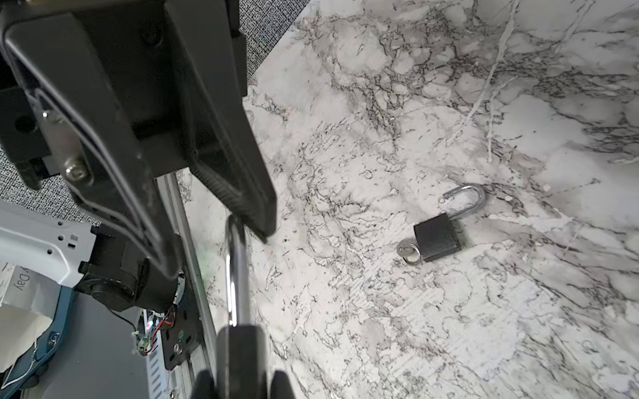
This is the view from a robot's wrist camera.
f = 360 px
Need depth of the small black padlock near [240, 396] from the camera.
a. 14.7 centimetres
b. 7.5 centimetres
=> b
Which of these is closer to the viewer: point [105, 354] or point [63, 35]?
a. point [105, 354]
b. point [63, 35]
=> b
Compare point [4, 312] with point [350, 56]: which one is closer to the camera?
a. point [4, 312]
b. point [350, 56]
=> b
